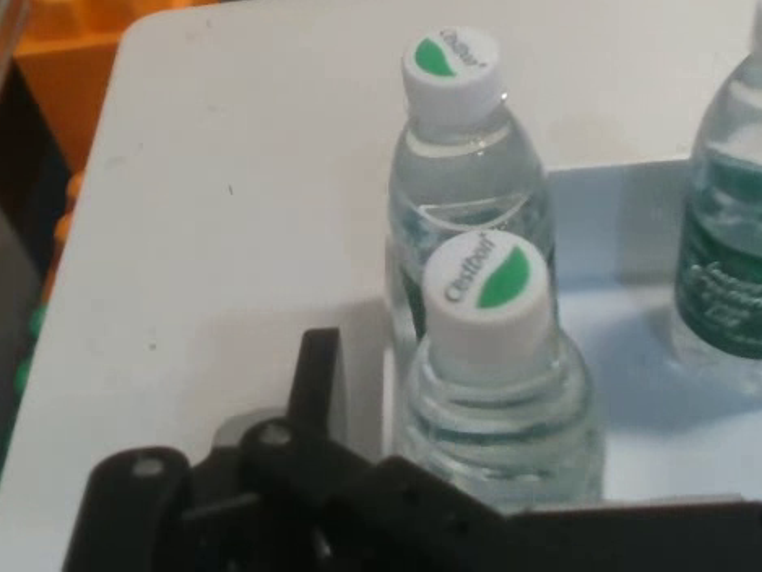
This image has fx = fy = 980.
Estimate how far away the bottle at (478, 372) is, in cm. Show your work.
Physical span: about 4.9 cm
Endpoints: (410, 372), (587, 372)
Span in pixels = 587 - 410 = 177 px
Distance = focal length * physical span / span in pixels = 980 * 4.9 / 177 = 27.1 cm
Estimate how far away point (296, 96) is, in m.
0.606
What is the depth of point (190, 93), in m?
0.621
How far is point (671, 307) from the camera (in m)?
0.429
